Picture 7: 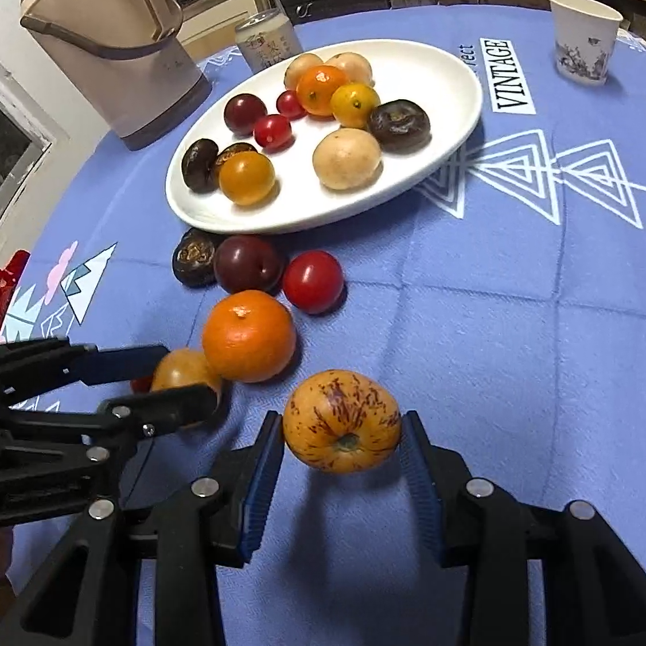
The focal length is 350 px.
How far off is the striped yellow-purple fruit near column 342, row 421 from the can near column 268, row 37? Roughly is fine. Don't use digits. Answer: Fifteen inches.
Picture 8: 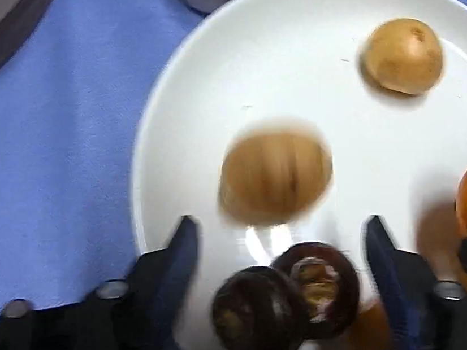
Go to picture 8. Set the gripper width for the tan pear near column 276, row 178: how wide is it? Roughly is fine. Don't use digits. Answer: Two inches.
